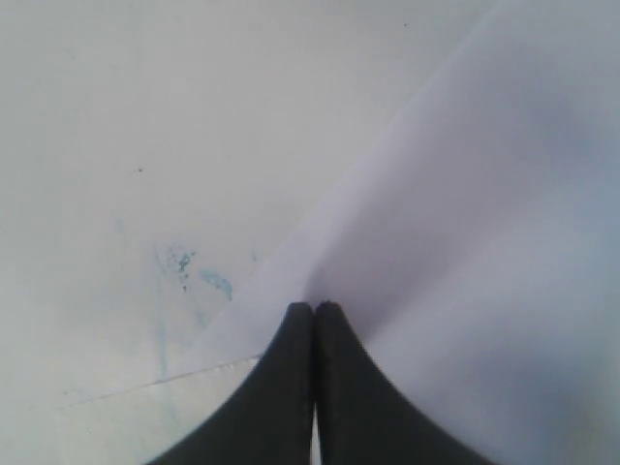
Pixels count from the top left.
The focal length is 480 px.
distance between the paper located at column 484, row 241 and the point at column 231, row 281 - 7 cm.
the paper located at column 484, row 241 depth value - 13 cm.
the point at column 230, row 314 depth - 12 cm.
